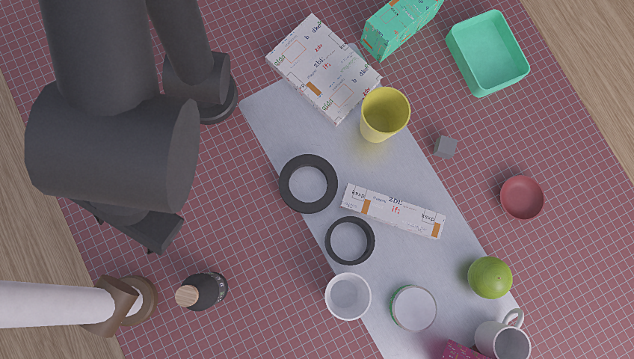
further back: the bottle at pixel <202, 291> or the box at pixel <392, 212>:
The box
sensor-to-point at <283, 72> distance:
958 millimeters
the cup at pixel <383, 114> z distance from camera:
966 millimeters
the mug at pixel <506, 340> depth estimate:
910 millimeters
lens-to-point at <379, 19> distance:
915 millimeters
closer one (the point at <491, 146>, the point at <127, 140>):
The point at <127, 140>
the point at <345, 277> depth:
878 millimeters
distance between the box at pixel <392, 212> and the bottle at pixel <202, 291>:
385 millimeters
